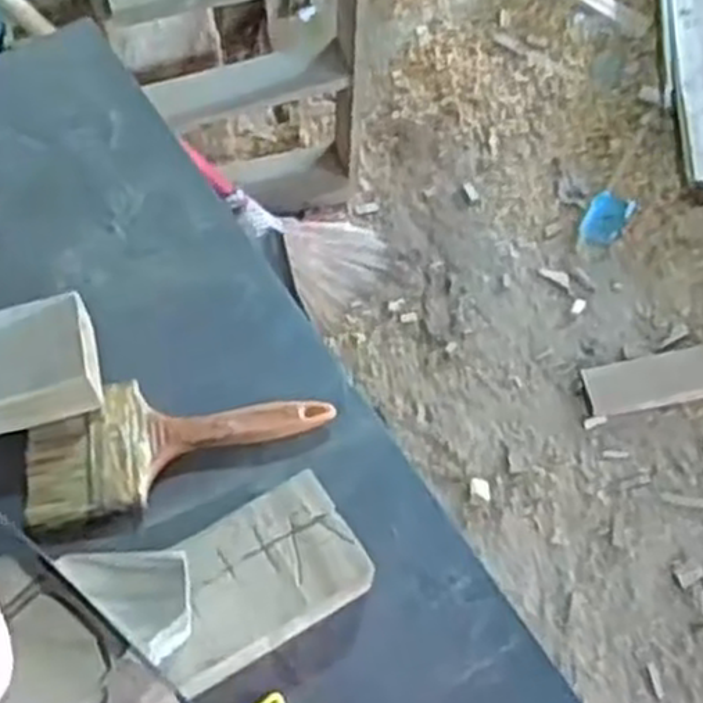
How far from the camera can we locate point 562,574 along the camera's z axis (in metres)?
1.40

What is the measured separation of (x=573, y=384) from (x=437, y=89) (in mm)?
649

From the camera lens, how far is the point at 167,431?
62.6 centimetres

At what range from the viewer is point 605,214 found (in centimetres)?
174.0

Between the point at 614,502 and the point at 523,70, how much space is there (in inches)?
34.00

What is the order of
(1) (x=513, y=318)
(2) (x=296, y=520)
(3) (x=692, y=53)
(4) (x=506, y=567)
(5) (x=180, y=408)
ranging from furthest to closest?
(3) (x=692, y=53)
(1) (x=513, y=318)
(4) (x=506, y=567)
(5) (x=180, y=408)
(2) (x=296, y=520)

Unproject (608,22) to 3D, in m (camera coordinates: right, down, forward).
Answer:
(0.484, -0.621, 1.943)

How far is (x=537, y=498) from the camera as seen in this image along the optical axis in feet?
4.77

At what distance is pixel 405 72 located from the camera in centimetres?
188.4

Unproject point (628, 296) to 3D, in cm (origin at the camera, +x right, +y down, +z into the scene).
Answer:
(44.6, -9.0, 166.2)

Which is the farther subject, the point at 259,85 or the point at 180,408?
the point at 259,85

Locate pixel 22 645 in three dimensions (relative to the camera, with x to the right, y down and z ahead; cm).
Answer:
(-16.8, 15.0, 51.4)

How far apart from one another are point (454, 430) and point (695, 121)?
2.378ft

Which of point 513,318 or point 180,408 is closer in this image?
point 180,408

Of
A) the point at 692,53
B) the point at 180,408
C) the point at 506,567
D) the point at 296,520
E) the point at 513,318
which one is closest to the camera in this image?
the point at 296,520

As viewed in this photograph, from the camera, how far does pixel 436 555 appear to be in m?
0.60

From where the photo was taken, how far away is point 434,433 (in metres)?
1.50

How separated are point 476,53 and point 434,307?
568mm

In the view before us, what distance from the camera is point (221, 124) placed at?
5.446 ft

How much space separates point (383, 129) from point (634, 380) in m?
0.61

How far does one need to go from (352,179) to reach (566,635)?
78.4 centimetres

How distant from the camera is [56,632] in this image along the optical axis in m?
0.52

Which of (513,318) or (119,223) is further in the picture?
(513,318)
